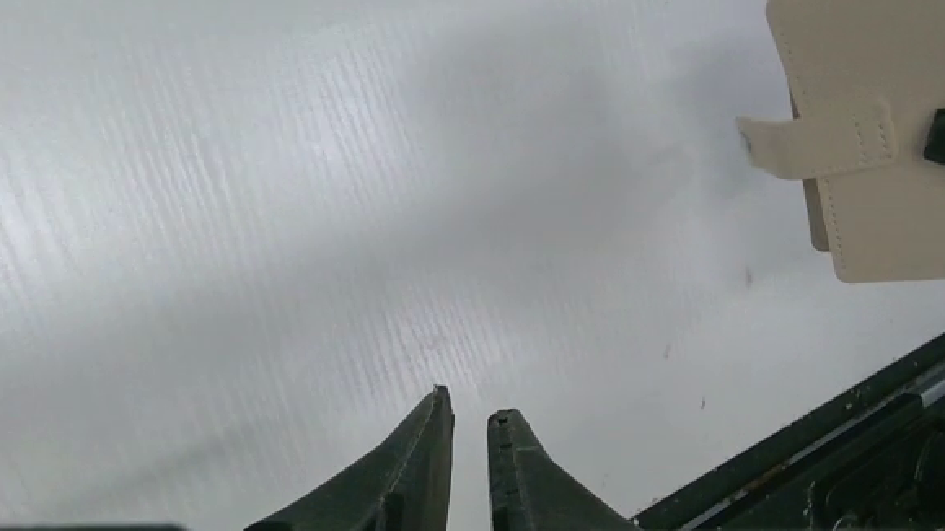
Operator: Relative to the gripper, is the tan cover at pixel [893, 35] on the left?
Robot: No
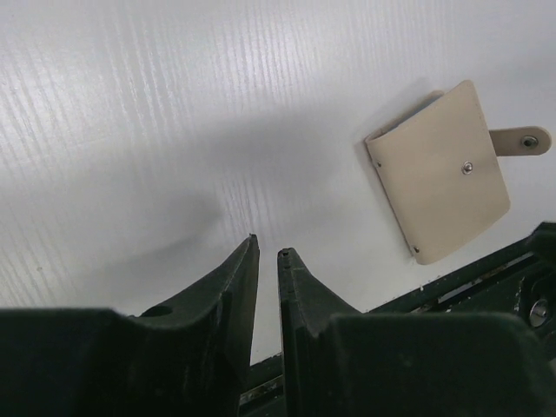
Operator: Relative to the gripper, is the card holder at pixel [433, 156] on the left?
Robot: No
